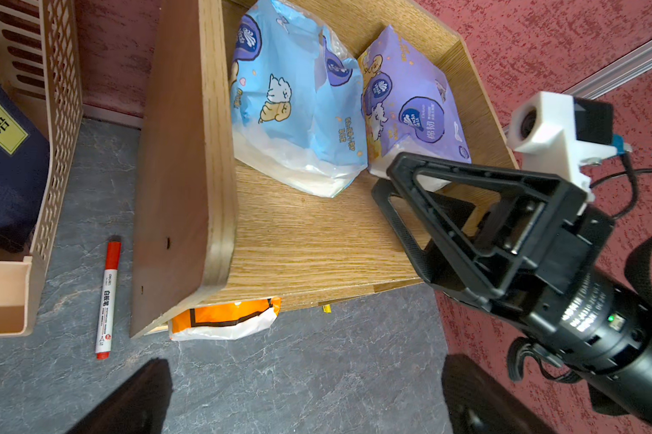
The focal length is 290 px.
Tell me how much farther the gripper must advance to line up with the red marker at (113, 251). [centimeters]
27.7

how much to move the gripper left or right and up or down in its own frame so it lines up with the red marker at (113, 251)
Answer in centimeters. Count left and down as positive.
27.7, 14.9

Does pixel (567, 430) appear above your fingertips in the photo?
no

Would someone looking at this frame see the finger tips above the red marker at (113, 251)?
no

